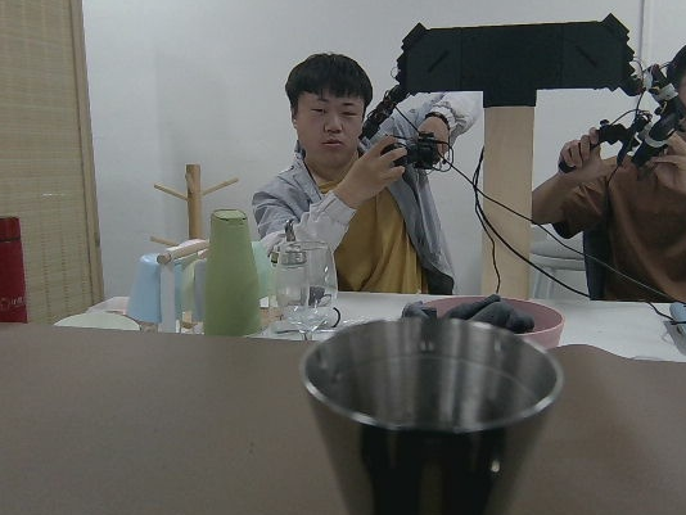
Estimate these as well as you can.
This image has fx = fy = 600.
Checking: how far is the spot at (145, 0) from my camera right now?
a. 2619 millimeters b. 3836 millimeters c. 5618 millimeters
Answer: a
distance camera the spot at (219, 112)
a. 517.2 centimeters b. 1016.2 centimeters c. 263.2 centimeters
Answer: c
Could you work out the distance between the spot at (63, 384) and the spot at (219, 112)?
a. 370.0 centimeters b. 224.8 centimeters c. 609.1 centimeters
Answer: b
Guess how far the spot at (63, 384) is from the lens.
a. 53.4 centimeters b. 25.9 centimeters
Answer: a
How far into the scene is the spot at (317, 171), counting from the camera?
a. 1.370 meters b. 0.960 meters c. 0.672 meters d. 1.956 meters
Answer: a
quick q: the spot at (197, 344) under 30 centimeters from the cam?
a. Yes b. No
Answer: b
